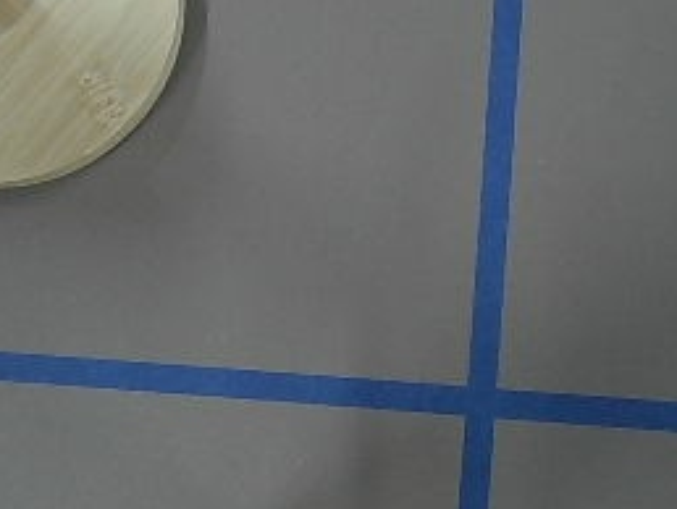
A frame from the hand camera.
i need the depth for pixel <101, 171>
Tell me briefly.
Pixel <101, 171> sits about 17.0 inches away.
How far into the scene is pixel <137, 491>, counting from the camera? Tell me briefly.
Its depth is about 16.2 inches.
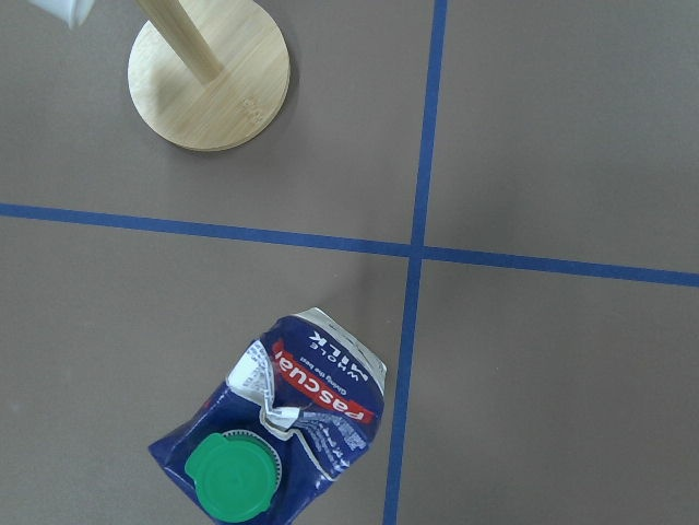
i need the depth for pixel <392, 243>
Tell me briefly.
Pixel <392, 243> sits about 15.3 inches away.
How far into the scene is pixel <600, 292>, counting from the camera? Tell me briefly.
Its depth is about 14.9 inches.
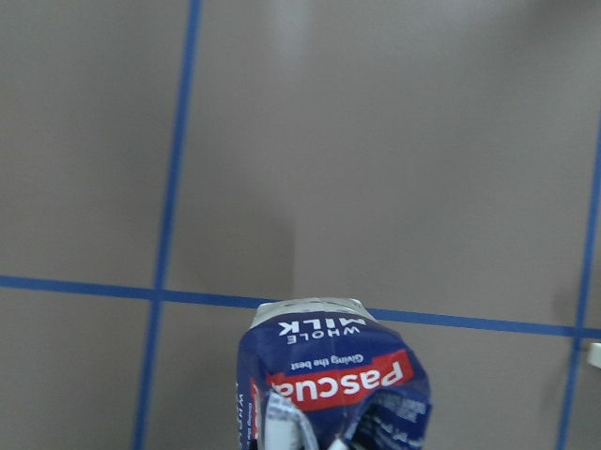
i need the depth for pixel <525, 226>
Tell me briefly.
Pixel <525, 226> sits about 16.3 inches away.
How far into the scene is pixel <455, 228>, counting from the camera? Tell me briefly.
Its depth is about 16.0 inches.
